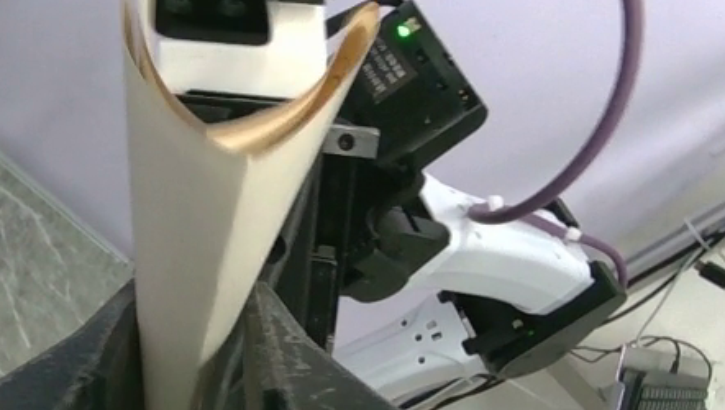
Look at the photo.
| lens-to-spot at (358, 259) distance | 35.6 centimetres |
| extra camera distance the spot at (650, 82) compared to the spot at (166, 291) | 71.0 centimetres |
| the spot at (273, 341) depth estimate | 10.4 centimetres |
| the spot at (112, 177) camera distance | 83.6 centimetres |
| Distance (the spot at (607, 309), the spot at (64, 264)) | 54.0 centimetres |
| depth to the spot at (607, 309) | 54.3 centimetres |
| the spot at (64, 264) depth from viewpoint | 74.5 centimetres |
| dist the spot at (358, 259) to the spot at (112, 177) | 57.2 centimetres |
